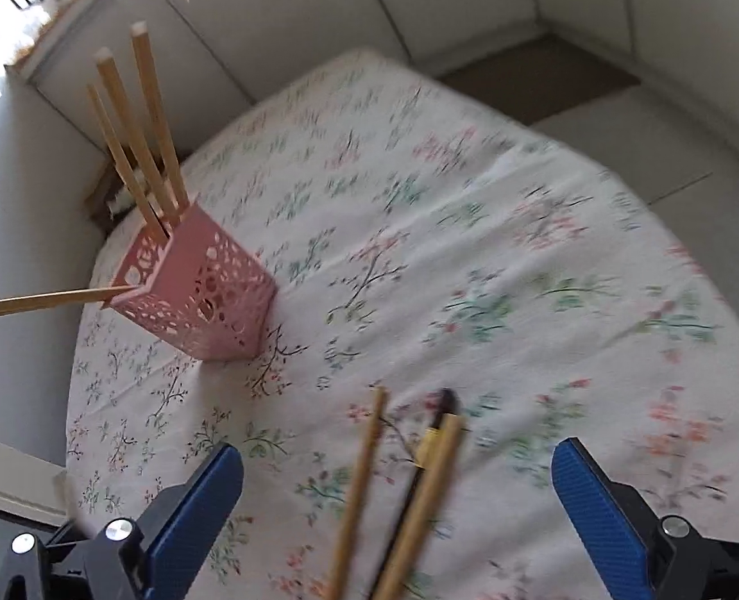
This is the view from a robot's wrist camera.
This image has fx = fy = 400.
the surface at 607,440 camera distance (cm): 14
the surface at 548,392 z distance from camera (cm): 17
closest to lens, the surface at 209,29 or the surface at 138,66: surface at 138,66
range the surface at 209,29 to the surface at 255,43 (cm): 12
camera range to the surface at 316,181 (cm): 36
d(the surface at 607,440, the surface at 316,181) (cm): 31
